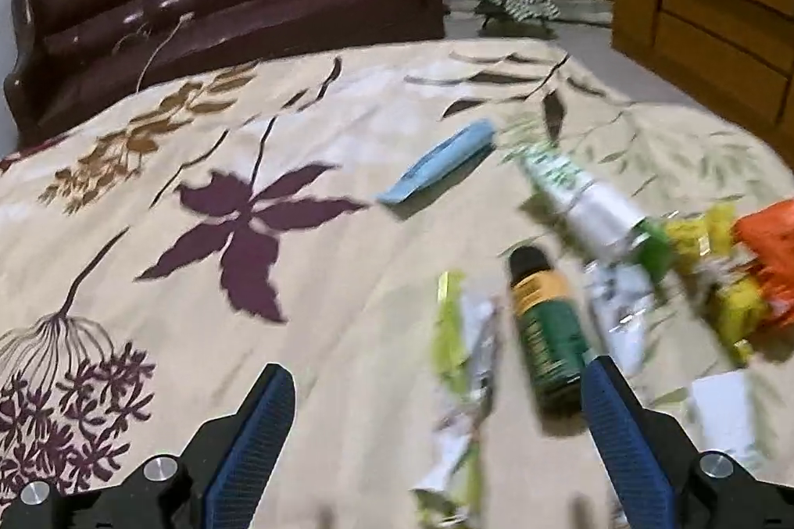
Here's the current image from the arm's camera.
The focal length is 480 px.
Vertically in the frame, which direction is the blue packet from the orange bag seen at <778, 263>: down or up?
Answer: Up
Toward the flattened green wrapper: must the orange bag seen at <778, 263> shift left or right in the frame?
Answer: Left
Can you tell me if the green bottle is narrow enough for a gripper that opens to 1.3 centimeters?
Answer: Nope
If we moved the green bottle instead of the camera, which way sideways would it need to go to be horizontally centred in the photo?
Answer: Left
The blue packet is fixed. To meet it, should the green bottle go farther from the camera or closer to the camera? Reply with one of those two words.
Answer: Farther
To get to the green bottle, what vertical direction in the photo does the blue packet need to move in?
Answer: Down
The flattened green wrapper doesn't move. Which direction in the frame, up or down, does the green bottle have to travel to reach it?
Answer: Down
